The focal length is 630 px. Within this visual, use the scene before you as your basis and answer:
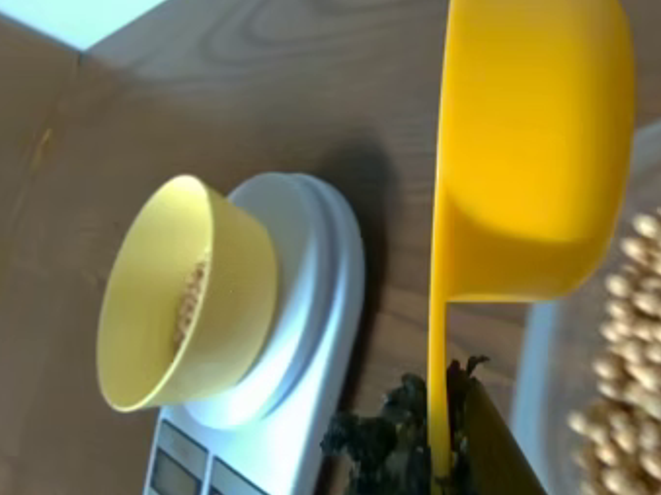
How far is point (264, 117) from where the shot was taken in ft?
1.594

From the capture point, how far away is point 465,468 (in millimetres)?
68

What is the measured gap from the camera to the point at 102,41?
0.977 m

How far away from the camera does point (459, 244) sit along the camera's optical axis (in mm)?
96

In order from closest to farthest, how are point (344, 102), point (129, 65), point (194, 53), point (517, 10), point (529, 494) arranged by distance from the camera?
1. point (529, 494)
2. point (517, 10)
3. point (344, 102)
4. point (194, 53)
5. point (129, 65)

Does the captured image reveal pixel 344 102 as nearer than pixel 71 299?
Yes

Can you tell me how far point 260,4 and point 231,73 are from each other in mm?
66

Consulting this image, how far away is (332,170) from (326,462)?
16.9cm

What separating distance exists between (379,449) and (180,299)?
330 millimetres

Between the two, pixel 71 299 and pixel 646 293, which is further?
pixel 71 299

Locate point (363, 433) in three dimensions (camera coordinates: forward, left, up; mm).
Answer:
(78, -4, -23)

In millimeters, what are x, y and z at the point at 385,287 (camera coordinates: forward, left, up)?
(322, -29, -20)

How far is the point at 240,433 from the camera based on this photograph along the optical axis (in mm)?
344

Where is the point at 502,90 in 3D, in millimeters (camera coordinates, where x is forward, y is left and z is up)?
(92, -26, 24)

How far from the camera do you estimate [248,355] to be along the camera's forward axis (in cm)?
31.3

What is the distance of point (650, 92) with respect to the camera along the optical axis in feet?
0.757

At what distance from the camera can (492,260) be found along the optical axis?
0.318 feet

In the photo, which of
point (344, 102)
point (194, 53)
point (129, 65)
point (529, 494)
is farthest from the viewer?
point (129, 65)

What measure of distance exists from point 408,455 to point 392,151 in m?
0.289

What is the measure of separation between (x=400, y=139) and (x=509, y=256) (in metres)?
0.258

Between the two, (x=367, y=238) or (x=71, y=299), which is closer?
(x=367, y=238)

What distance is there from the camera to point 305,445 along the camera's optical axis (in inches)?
11.95

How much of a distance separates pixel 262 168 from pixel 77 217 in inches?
15.97
